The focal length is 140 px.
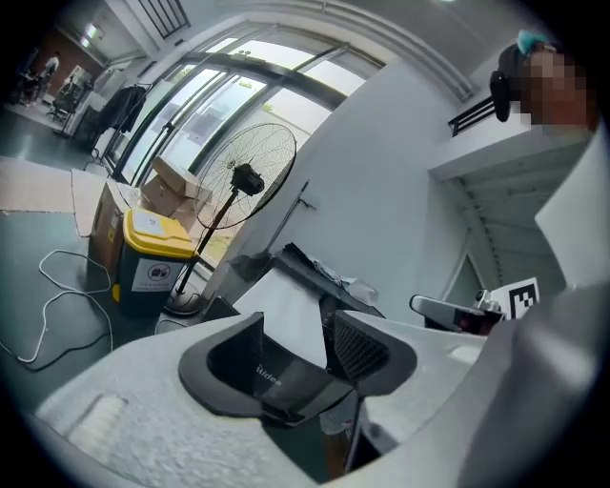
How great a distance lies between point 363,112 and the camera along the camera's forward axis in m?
1.172

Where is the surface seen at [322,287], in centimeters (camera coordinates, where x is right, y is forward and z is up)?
(6.4, 44.4, -15.1)

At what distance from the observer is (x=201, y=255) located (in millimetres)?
1461

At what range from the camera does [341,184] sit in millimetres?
1193

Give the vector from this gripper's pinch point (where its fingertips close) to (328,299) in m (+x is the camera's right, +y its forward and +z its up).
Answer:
(0.074, 0.327, -0.138)

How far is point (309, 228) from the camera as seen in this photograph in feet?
3.923

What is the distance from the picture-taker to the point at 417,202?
124.9 cm

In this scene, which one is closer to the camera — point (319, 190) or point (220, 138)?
point (319, 190)

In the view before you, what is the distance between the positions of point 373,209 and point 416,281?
3.106 ft

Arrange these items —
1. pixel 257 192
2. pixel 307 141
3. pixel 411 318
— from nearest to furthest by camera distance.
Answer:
1. pixel 257 192
2. pixel 307 141
3. pixel 411 318

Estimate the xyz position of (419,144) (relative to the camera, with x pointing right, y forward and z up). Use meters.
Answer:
(1.375, 1.223, 1.126)

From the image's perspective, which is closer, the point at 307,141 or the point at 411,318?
the point at 307,141

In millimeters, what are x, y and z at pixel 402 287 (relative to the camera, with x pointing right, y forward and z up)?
(1044, 1288, -495)

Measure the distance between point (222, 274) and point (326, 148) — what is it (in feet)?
4.737

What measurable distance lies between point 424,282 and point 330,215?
134.1 centimetres

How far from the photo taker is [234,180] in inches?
33.00

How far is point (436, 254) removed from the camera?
1.300 metres

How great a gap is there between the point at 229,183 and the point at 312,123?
134.6 centimetres

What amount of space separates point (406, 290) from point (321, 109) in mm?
2451

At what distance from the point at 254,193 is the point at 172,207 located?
27.80 inches

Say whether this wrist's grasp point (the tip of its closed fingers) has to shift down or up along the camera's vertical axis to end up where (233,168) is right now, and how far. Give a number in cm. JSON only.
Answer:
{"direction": "up", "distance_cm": 52.0}

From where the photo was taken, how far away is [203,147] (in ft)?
4.625

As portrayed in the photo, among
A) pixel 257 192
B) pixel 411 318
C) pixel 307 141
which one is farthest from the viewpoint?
pixel 411 318

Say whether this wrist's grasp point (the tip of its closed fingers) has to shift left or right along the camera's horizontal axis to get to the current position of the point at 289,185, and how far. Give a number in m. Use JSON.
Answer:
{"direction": "left", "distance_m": 0.121}

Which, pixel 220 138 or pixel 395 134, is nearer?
pixel 395 134

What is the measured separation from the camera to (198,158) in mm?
1412

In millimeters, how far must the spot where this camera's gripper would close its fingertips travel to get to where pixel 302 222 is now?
1098
